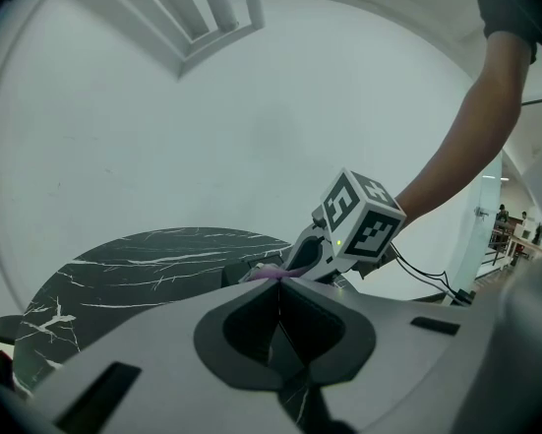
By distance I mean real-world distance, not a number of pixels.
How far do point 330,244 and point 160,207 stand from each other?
0.93m

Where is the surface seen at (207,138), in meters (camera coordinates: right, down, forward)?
(-0.367, -0.443, 0.748)

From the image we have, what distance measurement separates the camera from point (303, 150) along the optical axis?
0.74 meters

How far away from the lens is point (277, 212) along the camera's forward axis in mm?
839

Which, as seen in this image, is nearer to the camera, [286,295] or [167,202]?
[286,295]

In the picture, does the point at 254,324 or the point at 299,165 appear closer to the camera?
the point at 254,324

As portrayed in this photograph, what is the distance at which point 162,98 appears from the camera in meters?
0.65

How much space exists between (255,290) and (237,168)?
2.589ft

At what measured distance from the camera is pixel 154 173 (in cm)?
73.7

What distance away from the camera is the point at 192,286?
0.31 m

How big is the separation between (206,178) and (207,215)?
21.5 cm

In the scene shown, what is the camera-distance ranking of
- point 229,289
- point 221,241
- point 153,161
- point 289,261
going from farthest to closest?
point 153,161
point 221,241
point 289,261
point 229,289

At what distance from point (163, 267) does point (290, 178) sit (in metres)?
0.69

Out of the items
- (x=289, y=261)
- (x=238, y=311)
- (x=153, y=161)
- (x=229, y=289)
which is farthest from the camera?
(x=153, y=161)

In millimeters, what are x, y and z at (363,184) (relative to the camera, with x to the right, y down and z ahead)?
(98, -34, 140)

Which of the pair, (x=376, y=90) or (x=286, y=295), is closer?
(x=286, y=295)

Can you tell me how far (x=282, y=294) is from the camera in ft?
0.33

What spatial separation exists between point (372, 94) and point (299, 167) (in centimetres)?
63.8

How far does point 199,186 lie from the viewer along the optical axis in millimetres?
815

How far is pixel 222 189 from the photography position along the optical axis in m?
0.82

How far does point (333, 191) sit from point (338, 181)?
0.046ft

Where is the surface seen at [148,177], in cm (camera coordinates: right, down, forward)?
(-71.6, -21.8, 71.2)

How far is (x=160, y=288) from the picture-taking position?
0.28m
